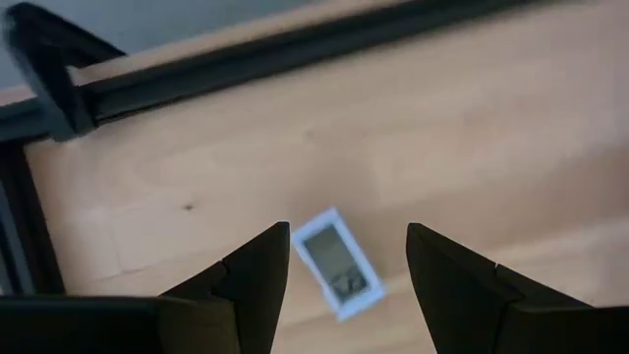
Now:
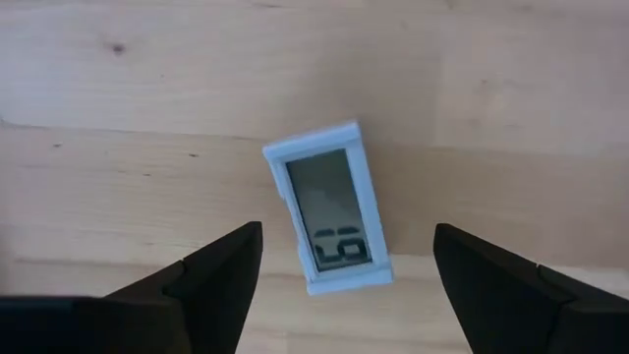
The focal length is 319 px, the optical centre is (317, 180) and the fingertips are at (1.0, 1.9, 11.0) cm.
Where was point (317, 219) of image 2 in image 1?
[330, 269]
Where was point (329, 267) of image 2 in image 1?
[345, 298]
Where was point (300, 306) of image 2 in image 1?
[335, 335]
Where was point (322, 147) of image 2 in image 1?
[320, 226]
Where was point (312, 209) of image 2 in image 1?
[325, 264]
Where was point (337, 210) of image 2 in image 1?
[340, 260]
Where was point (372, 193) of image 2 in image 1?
[357, 245]
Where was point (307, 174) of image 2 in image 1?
[316, 244]
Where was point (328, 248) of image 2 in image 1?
[342, 286]
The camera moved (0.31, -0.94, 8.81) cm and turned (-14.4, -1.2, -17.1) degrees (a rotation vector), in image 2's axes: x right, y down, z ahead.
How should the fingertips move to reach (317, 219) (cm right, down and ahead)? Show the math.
Same point in image 1: (330, 269)
Lens distortion: small
Without the rotation = (330, 269) rotated by (14.4, 1.2, 17.1) degrees = (322, 189)
Parallax in y = 189 - 219 = -30 px
Pixels from centre = 189 - 180 = 9 px
Depth = (focal length · move down - pixels from centre · move ahead) / parallax = (319 · (-0.94) - 9 · 8.81) / (-30) = (-299.86 - 79.29) / (-30) = -379.15 / (-30) = 12.6 cm
Right of the camera = (x - centre x) · depth / focal length = (317 - 317) · 12.6 / 319 = 0.0 cm
Down from the camera = (y - centre y) · depth / focal length = (219 - 180) · 12.6 / 319 = 1.5 cm
From the fingertips = (right, down, depth) - fingertips = (0.0, 1.5, 12.6) - (1.0, 1.9, 11.0) = (-1.0, -0.4, 1.6) cm
If I closed now, would that point be between the fingertips? no
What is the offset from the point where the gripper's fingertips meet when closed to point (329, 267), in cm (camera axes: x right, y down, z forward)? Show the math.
Same point in image 1: (345, 298)
Lens distortion: small
Without the rotation = (345, 298) rotated by (14.4, 1.2, 17.1) degrees = (327, 218)
Parallax in y = 218 - 267 = -49 px
Pixels from centre = 218 - 180 = 38 px
Depth = (focal length · move down - pixels from centre · move ahead) / parallax = (319 · (-0.94) - 38 · 8.81) / (-49) = (-299.86 - 334.78) / (-49) = -634.64 / (-49) = 13.0 cm
Right of the camera = (x - centre x) · depth / focal length = (329 - 317) · 13.0 / 319 = 0.5 cm
Down from the camera = (y - centre y) · depth / focal length = (267 - 180) · 13.0 / 319 = 3.5 cm
From the fingertips = (right, down, depth) - fingertips = (0.5, 3.5, 13.0) - (1.0, 1.9, 11.0) = (-0.5, 1.6, 2.0) cm
If I closed now, would that point be between the fingertips? no
